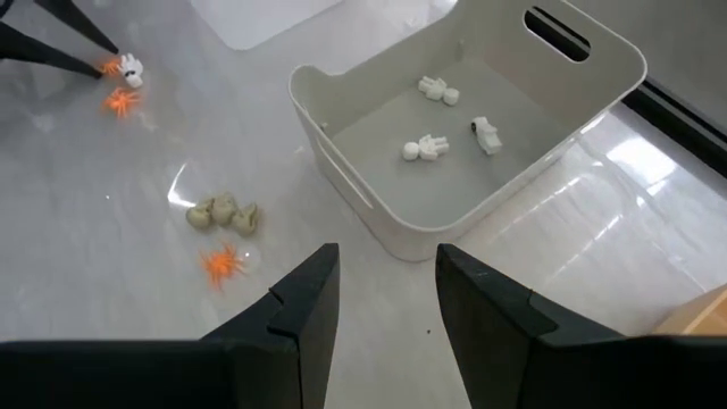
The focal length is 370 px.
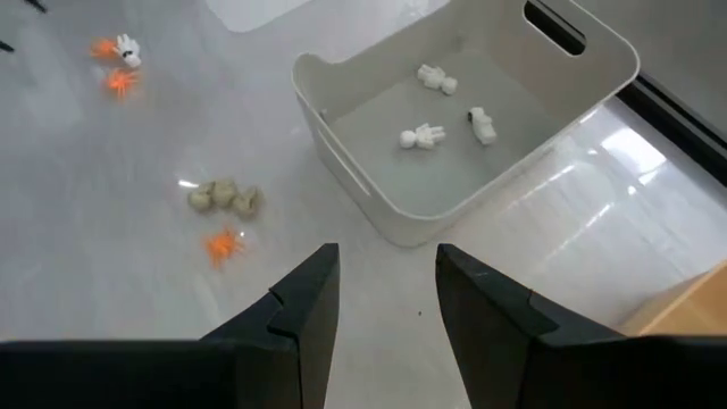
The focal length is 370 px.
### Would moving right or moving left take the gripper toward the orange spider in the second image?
left

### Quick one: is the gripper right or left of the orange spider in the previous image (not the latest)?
right

